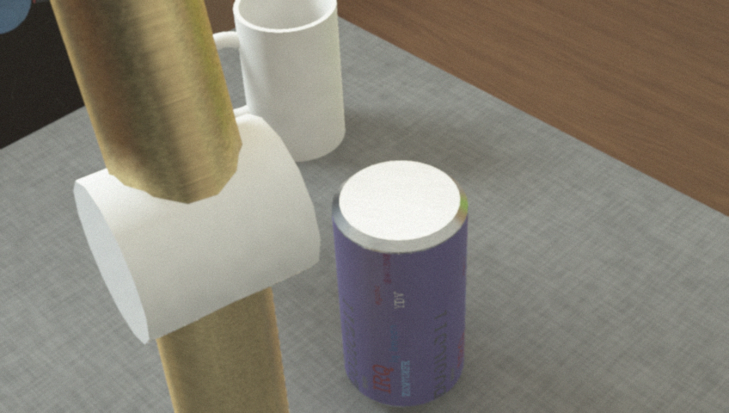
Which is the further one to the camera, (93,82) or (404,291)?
(404,291)

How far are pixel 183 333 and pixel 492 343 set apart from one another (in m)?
0.25

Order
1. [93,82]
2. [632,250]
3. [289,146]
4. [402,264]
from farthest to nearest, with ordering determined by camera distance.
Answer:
[289,146]
[632,250]
[402,264]
[93,82]

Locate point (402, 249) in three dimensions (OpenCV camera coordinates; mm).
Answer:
(18, 20, 497)

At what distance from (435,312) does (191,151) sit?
20.2 cm

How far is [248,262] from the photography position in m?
0.38

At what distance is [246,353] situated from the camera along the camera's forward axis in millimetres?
419

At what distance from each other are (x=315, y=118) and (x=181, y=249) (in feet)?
1.18

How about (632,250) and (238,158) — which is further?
(632,250)

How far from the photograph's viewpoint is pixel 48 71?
1171mm

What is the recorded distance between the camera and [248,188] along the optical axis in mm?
378

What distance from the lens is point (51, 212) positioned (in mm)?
709

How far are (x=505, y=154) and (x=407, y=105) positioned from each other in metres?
0.09

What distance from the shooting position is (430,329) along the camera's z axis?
0.54 metres

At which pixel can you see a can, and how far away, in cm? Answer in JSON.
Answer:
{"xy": [401, 280], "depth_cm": 50.9}

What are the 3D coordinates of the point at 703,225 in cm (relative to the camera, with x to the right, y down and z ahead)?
(21.2, 1.2, 67.3)

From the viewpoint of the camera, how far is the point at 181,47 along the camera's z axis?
1.155 feet

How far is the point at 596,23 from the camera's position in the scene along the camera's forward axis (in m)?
2.30
